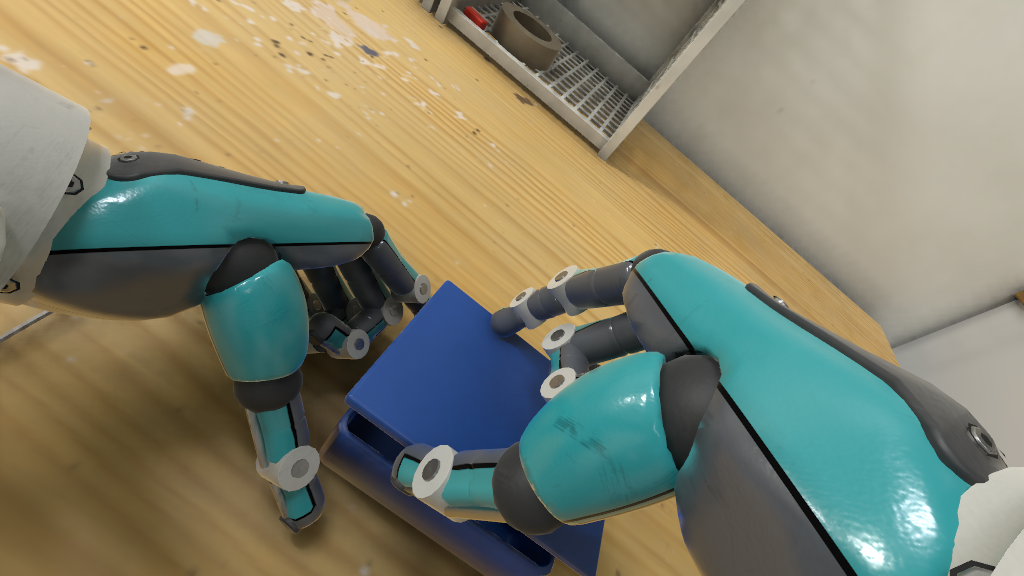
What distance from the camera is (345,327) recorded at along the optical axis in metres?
0.129

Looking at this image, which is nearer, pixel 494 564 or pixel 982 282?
pixel 494 564

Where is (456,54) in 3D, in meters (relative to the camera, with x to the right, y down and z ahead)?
(-0.047, -0.200, 0.349)

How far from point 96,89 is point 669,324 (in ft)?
0.752

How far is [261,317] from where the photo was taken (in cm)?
8.9

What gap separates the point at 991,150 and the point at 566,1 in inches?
19.61

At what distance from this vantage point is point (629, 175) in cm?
39.9

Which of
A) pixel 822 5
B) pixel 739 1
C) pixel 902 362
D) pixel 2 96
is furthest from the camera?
pixel 902 362

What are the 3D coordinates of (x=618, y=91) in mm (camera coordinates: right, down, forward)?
(131, -242, 503)

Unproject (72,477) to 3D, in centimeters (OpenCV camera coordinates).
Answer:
(-10.9, 4.7, 10.1)

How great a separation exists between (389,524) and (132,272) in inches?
3.97

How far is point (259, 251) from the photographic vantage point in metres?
0.091

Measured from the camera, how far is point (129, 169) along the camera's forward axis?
0.076 meters

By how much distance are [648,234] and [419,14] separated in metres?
0.275

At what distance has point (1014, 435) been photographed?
42.6cm

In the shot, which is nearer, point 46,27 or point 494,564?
point 494,564

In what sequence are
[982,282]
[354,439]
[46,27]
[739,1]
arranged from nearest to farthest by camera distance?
[354,439] < [46,27] < [739,1] < [982,282]

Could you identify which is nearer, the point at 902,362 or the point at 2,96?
the point at 2,96

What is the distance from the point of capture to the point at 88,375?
0.372 feet

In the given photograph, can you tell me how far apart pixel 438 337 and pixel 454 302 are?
0.015 m

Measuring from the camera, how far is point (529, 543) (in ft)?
0.440

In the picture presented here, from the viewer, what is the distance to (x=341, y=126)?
8.81 inches

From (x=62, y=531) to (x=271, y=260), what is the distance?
0.266 ft
